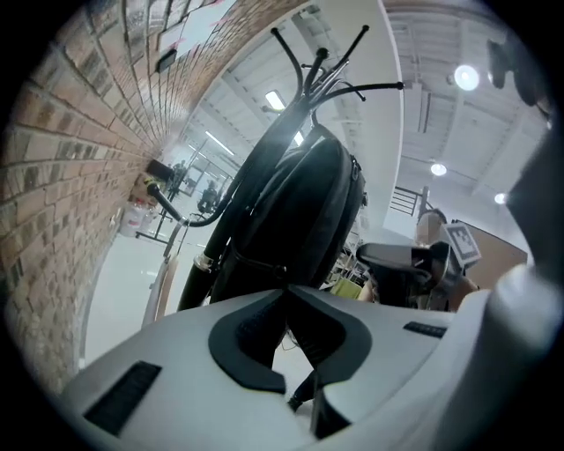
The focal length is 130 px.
What distance is the surface at (256, 168) from the camera at?
1) 61.3 cm 2) 22.1 cm 3) 36.8 cm
-> 2) 22.1 cm
Let me know whether the surface at (287, 181) is farther from the camera than 7.7 cm.
1) No 2) Yes
-> 2) Yes
How far does the surface at (278, 198) lie from the point of view of this shot?
1) 33.0 cm 2) 19.4 cm
-> 2) 19.4 cm
What's the camera depth reading for the surface at (336, 232)?
1) 38.3 cm 2) 18.9 cm
-> 2) 18.9 cm
Checking: how far is the surface at (243, 242) from the surface at (256, 168)?
1) 13.0 cm 2) 6.3 cm 3) 3.1 cm 4) 1.5 cm
-> 1) 13.0 cm
